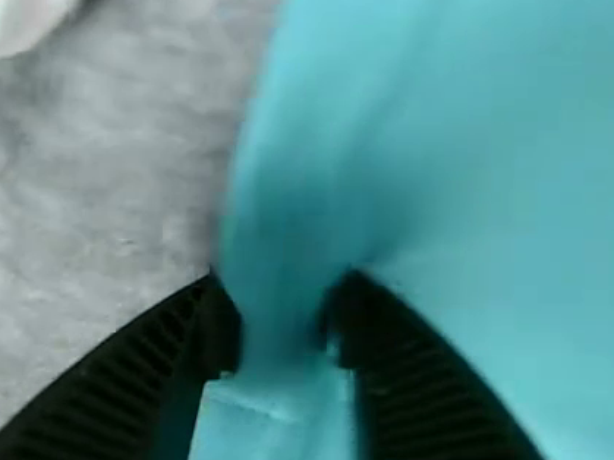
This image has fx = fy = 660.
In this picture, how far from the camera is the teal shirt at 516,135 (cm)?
9.7 cm.
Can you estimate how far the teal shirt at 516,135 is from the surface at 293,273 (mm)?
41 mm.
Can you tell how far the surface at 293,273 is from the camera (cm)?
11.1 cm.
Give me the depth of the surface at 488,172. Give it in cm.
10.1 cm.
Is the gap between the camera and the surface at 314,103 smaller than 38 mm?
No.
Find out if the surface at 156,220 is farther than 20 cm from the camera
No.
